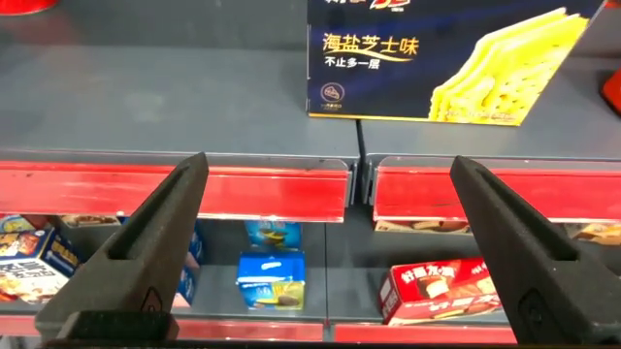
The spot at pixel (446, 208) appears at a camera distance of 223 mm.
The spot at pixel (295, 202) appears at a camera distance of 225 mm.
The spot at pixel (49, 138) appears at a camera distance of 229 mm.
The spot at pixel (612, 120) appears at a camera distance of 240 mm.
The spot at pixel (109, 165) appears at a camera distance of 219 mm.
The spot at pixel (52, 324) appears at a camera distance of 62 mm.
Along the camera's viewing axis, the spot at pixel (289, 181) is 216 mm out.
The distance separating the spot at pixel (289, 181) and the spot at pixel (446, 208) is roughly 112 mm.
